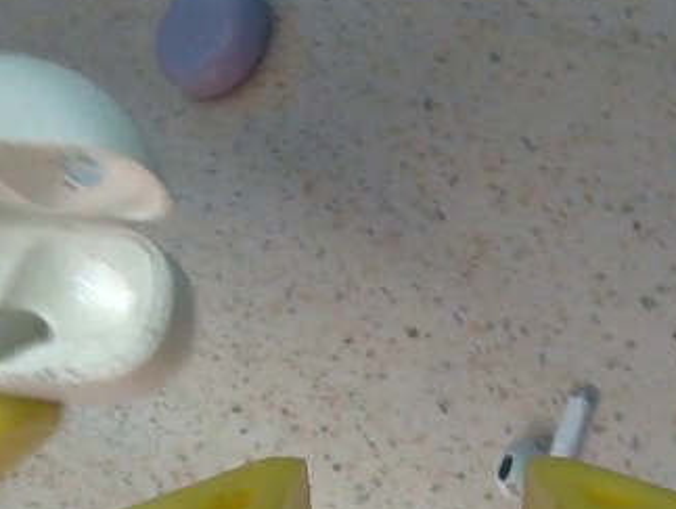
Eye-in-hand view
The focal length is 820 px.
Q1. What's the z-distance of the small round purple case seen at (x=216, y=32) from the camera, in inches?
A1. It's about 12.0 in away.

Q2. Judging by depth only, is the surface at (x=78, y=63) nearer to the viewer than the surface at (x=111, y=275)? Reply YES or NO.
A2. NO

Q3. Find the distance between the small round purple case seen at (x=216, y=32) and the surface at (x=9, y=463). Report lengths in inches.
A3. approx 8.6 in

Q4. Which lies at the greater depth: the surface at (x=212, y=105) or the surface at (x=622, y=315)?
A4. Looks like the surface at (x=212, y=105).

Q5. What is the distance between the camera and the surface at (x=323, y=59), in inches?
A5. Estimated at 11.7 in.

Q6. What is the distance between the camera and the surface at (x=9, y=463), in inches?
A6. Estimated at 4.7 in.

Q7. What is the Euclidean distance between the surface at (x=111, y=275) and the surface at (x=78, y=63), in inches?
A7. Roughly 12.2 in.

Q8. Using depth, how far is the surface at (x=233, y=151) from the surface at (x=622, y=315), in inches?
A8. That's roughly 6.3 in.

